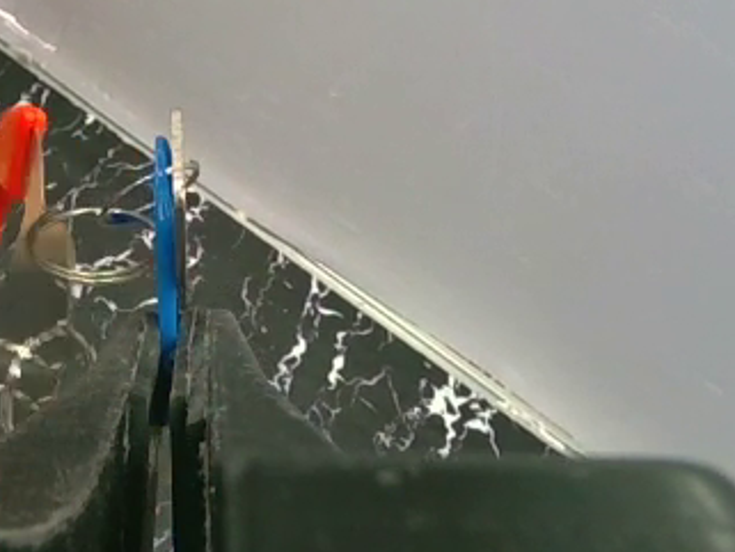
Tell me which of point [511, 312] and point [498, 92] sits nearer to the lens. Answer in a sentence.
Point [498, 92] is closer to the camera.
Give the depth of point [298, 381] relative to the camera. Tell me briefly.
66.9 cm, roughly.
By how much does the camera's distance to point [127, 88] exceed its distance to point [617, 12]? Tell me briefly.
Just about 12.6 cm.
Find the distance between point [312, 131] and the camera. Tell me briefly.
Roughly 70.5 cm from the viewpoint.
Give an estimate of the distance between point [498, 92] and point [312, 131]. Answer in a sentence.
It's about 14.6 cm.
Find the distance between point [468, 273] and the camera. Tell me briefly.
Looks like 74.6 cm.
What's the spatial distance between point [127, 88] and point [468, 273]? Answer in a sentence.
That's roughly 31.8 cm.
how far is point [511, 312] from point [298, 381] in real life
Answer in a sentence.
It comes to 19.4 cm.
